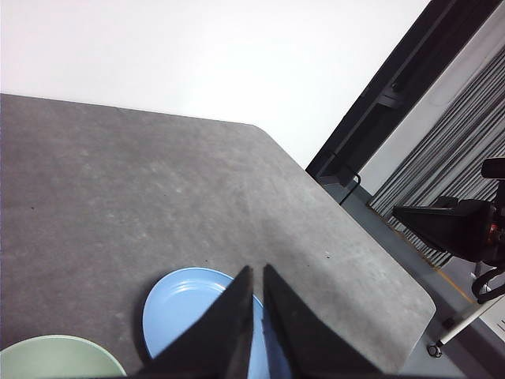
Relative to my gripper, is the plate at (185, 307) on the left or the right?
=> left
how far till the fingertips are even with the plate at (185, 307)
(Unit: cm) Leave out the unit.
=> 31
